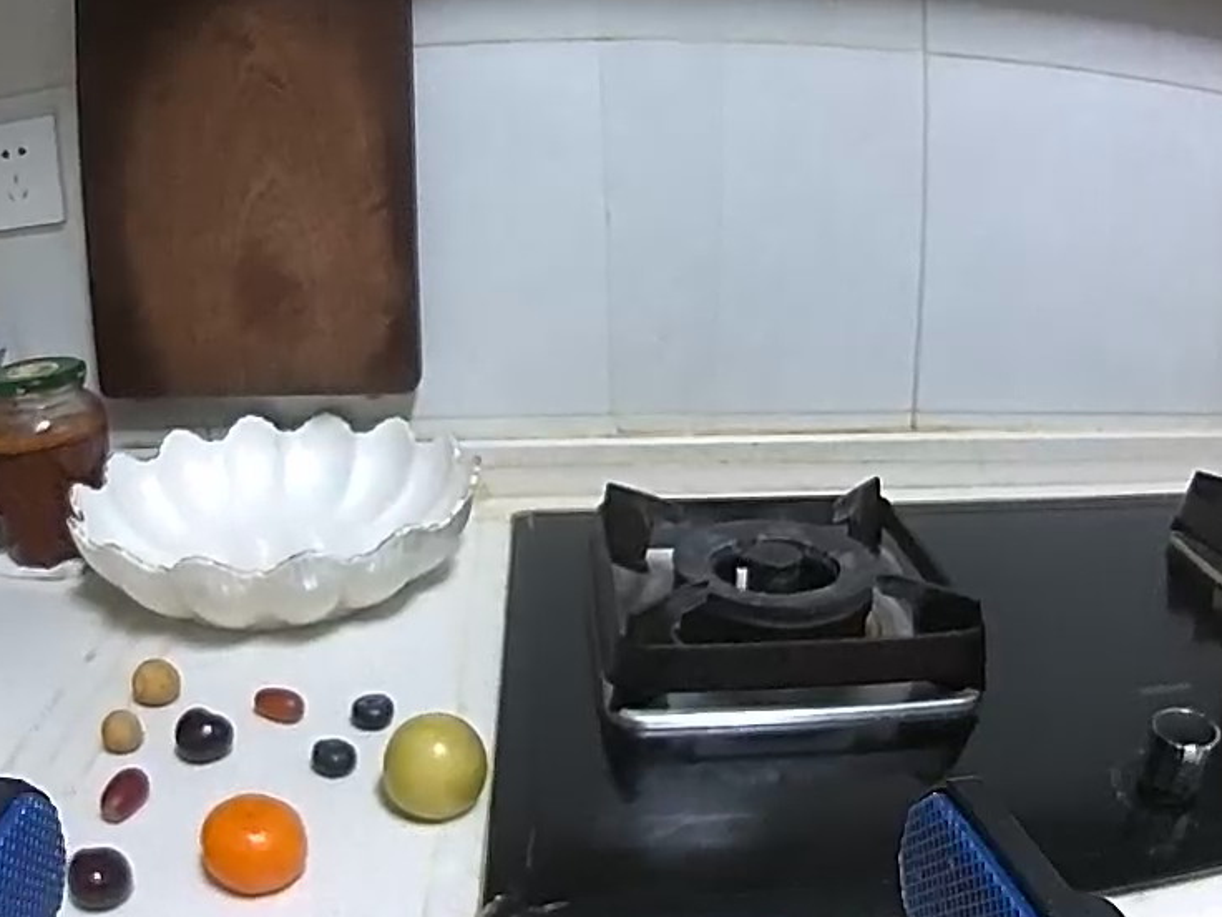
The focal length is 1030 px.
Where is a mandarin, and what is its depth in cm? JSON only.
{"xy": [254, 844], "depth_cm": 39.7}
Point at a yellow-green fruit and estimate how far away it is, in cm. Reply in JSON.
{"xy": [432, 766], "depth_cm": 43.6}
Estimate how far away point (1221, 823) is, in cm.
37.3
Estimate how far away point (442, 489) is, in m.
0.74
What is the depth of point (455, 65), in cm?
72.8
